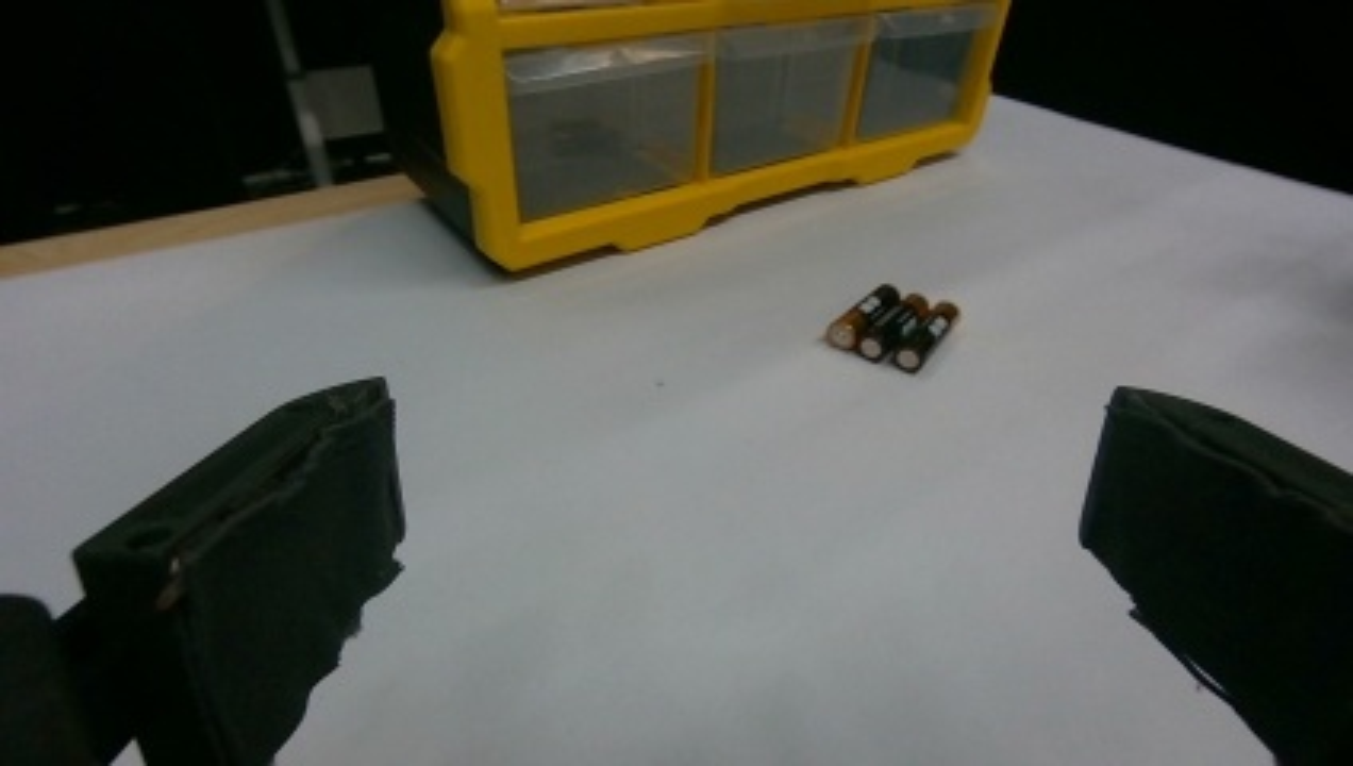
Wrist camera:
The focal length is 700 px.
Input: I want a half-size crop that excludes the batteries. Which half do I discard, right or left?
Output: right
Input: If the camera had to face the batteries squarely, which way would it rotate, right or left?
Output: right
